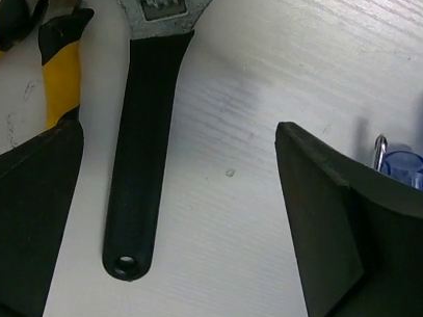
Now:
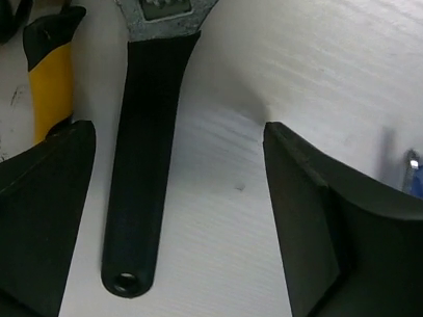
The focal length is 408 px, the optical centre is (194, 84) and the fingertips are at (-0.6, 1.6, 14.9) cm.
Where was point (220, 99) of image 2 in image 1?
[213, 92]
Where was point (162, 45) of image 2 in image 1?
[160, 42]
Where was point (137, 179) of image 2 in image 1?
[138, 164]
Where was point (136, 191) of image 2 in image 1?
[136, 176]
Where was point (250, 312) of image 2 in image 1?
[241, 294]
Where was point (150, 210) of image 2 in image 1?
[148, 195]
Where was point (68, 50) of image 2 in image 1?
[77, 47]
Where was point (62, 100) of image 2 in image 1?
[72, 91]
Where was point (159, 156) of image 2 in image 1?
[158, 143]
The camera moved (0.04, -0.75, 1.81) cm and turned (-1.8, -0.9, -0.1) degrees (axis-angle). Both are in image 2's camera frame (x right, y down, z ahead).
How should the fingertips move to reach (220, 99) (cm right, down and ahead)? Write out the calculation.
In image 1: (213, 92)
Lens distortion: small
Without the rotation = (213, 92) rotated by (1.8, 0.9, 0.1) degrees = (219, 79)
Shift in y = 79 − 99 = -20 px
Pixels from centre = 79 − 84 = -5 px
Depth = (focal length × move down − pixels from centre × move ahead) / shift = (408 × (-0.75) − (-5) × 1.81) / (-20) = (-306 − (-9.05)) / (-20) = -296.95 / (-20) = 14.8 cm
Right of the camera = (x − centre x) × depth / focal length = (220 − 194) × 14.8 / 408 = 0.9 cm
Down from the camera = (y − centre y) × depth / focal length = (99 − 84) × 14.8 / 408 = 0.5 cm
From the fingertips = (right, down, depth) − fingertips = (0.9, 0.5, 14.8) − (-0.6, 1.6, 14.9) = (1.5, -1.1, -0.1) cm
Between the fingers? maybe
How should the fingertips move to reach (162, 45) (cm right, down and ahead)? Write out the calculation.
In image 1: (160, 42)
Lens distortion: small
Without the rotation = (160, 42) rotated by (1.8, 0.9, 0.1) degrees = (166, 29)
Shift in y = 29 − 45 = -16 px
Pixels from centre = 29 − 84 = -55 px
Depth = (focal length × move down − pixels from centre × move ahead) / shift = (408 × (-0.75) − (-55) × 1.81) / (-16) = (-306 − (-99.55)) / (-16) = -206.45 / (-16) = 12.9 cm
Right of the camera = (x − centre x) × depth / focal length = (162 − 194) × 12.9 / 408 = -1.0 cm
Down from the camera = (y − centre y) × depth / focal length = (45 − 84) × 12.9 / 408 = -1.2 cm
From the fingertips = (right, down, depth) − fingertips = (-1.0, -1.2, 12.9) − (-0.6, 1.6, 14.9) = (-0.4, -2.8, -2.0) cm
Between the fingers? no
